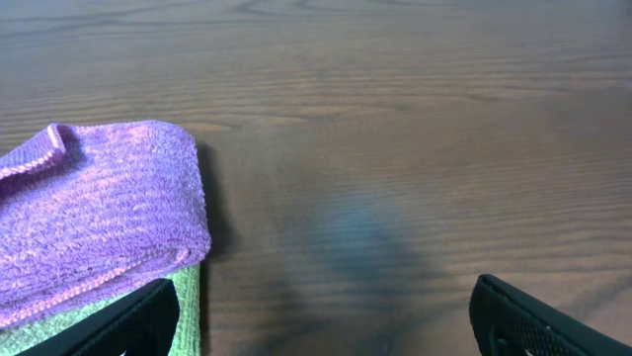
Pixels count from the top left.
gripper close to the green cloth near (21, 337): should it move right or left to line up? left
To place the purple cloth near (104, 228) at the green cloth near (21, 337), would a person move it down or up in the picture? down
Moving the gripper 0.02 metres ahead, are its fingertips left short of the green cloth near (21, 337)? yep
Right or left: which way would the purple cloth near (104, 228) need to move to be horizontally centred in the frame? right
